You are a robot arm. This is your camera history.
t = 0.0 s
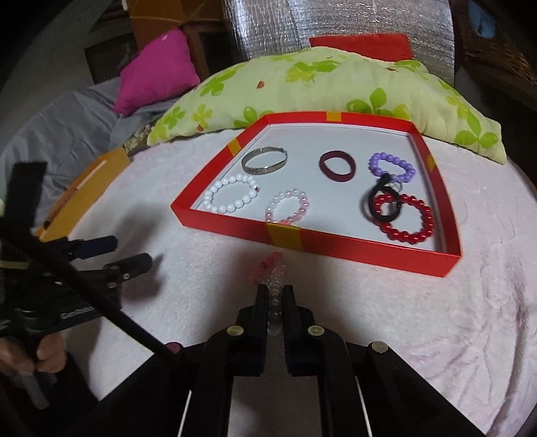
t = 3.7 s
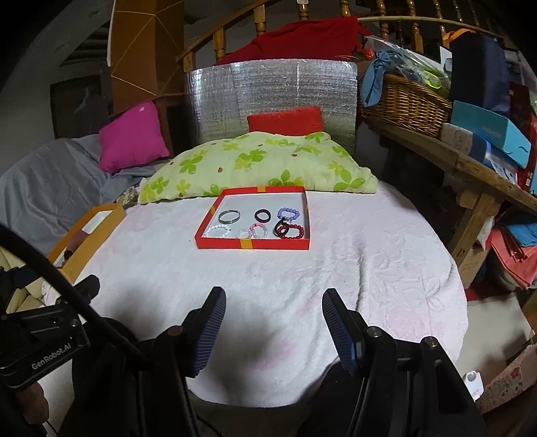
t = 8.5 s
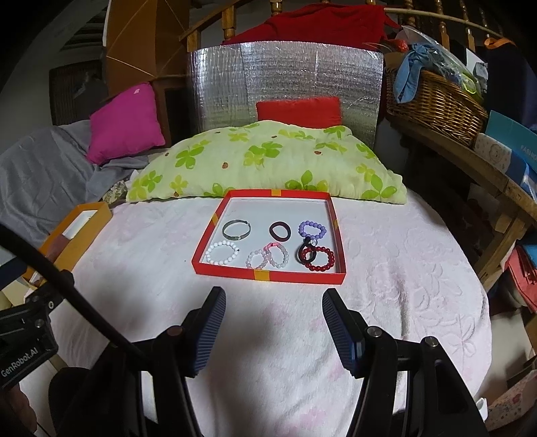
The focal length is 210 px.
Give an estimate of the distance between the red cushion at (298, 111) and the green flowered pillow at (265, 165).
Approximately 55 cm

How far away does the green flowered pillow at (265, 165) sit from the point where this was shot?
Approximately 53 cm

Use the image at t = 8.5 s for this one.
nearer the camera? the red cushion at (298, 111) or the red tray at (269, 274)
The red tray

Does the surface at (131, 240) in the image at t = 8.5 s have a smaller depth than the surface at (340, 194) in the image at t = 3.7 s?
Yes

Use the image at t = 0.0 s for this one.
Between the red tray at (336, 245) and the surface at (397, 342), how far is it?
Approximately 8 cm

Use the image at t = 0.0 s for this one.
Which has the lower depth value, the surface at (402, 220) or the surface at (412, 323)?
The surface at (412, 323)

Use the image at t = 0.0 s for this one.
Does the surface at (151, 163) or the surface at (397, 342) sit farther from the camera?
The surface at (151, 163)

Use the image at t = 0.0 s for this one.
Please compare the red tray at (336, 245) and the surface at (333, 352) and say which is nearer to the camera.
The surface at (333, 352)

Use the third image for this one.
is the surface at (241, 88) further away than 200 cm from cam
No

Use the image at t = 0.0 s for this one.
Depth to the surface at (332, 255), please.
Approximately 16 cm

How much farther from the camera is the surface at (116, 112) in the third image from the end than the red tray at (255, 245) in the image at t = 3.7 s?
7 cm

